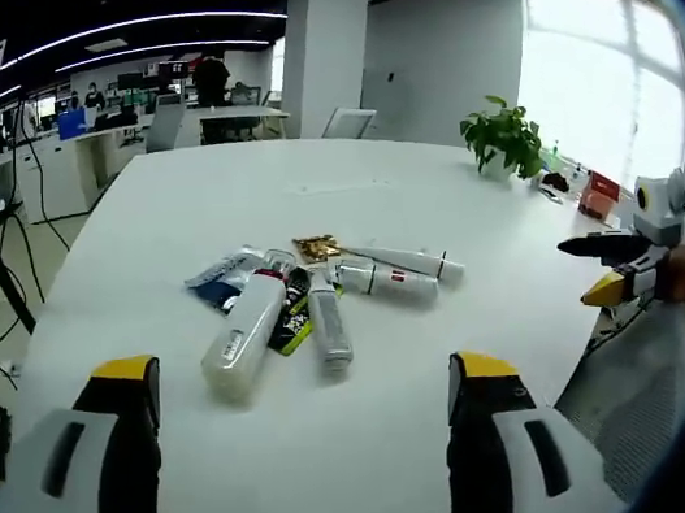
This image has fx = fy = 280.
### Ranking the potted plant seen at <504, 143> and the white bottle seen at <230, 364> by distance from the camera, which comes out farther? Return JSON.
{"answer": "potted plant"}

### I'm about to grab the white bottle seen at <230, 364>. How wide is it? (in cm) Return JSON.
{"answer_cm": 4.1}

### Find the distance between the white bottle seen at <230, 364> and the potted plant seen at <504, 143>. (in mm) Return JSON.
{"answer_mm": 1070}

